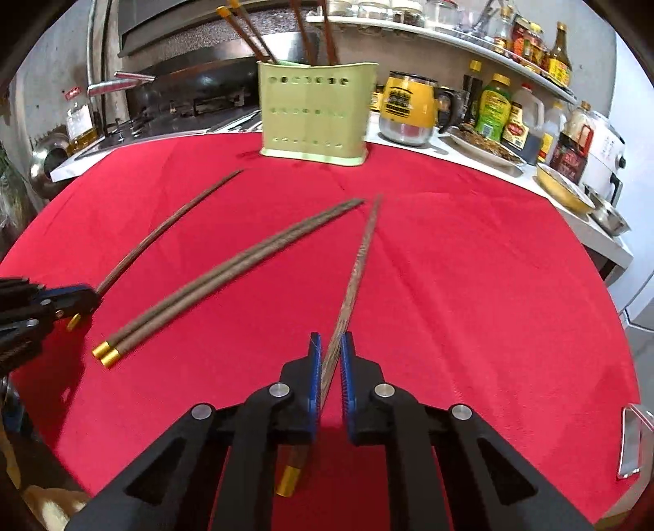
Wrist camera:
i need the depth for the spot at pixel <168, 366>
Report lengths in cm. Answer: 11.4cm, roughly.
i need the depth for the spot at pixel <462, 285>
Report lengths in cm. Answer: 16.8cm, roughly.
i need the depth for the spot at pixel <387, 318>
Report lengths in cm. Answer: 14.6cm, roughly.
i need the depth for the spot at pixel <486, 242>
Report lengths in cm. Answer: 20.7cm, roughly.
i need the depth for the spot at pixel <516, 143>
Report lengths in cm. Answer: 51.5cm, roughly.
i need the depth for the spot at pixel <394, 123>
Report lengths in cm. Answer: 35.8cm, roughly.
